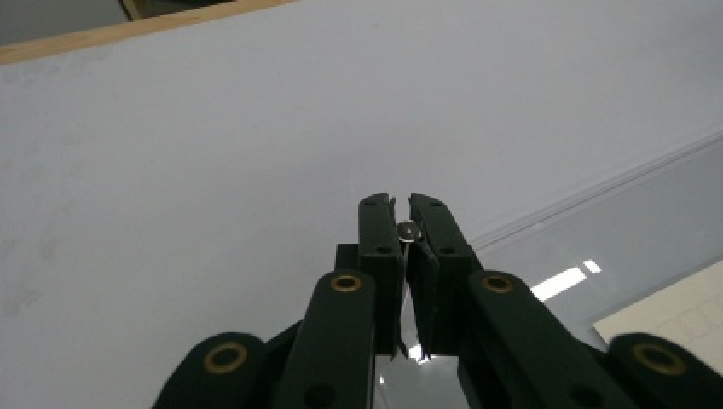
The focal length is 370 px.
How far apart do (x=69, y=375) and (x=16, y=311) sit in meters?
0.039

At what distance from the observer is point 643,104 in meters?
0.212

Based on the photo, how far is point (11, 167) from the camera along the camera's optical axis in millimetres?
187

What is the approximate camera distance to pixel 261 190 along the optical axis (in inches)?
6.99

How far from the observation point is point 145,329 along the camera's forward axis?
0.456 ft

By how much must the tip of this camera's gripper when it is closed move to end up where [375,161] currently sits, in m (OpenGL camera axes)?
(-0.002, 0.030, -0.074)

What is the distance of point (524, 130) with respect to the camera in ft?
0.658

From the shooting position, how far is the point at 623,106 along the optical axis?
0.212m

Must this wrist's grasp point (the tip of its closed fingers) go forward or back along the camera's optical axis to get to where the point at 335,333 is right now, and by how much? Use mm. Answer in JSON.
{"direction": "back", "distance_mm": 55}

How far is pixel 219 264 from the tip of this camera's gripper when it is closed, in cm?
8.3

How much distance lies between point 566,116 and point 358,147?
11.9 cm

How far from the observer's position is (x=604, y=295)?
0.146 m

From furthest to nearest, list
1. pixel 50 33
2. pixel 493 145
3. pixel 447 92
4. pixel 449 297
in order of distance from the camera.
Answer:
pixel 50 33 → pixel 447 92 → pixel 493 145 → pixel 449 297

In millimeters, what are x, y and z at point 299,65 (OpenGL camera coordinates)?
(-40, 89, -236)

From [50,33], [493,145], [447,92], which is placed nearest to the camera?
[493,145]

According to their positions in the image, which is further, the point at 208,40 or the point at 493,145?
the point at 208,40

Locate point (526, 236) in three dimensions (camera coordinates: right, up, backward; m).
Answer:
(0.072, -0.014, -0.162)

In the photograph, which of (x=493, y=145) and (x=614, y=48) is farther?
(x=614, y=48)

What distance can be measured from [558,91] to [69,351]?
0.885 feet

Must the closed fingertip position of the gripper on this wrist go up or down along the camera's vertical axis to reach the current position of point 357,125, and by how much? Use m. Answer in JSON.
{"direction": "up", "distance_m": 0.051}

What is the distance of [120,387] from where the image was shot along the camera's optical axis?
0.127m

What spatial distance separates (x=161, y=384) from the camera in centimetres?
12.8

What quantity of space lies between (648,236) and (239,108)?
21.4 centimetres

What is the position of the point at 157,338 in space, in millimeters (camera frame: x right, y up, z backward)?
(-76, -50, -137)

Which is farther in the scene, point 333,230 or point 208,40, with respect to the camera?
point 208,40

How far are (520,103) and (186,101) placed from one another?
0.640 feet

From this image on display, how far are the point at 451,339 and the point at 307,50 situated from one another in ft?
0.721
